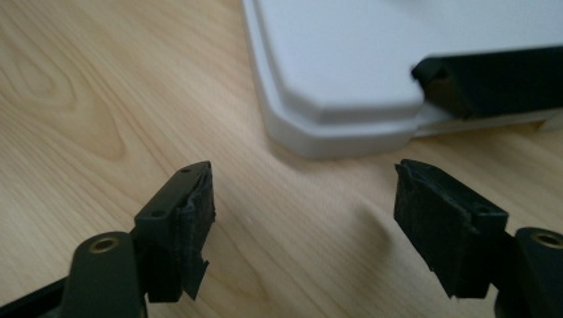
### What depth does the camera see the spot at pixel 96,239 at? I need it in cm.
~6.1 centimetres

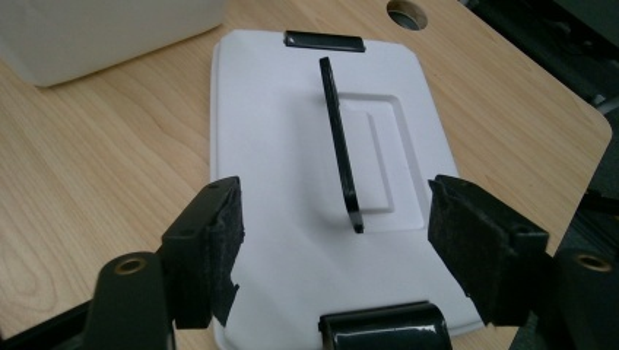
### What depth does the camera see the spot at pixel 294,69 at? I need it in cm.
~24.6 centimetres

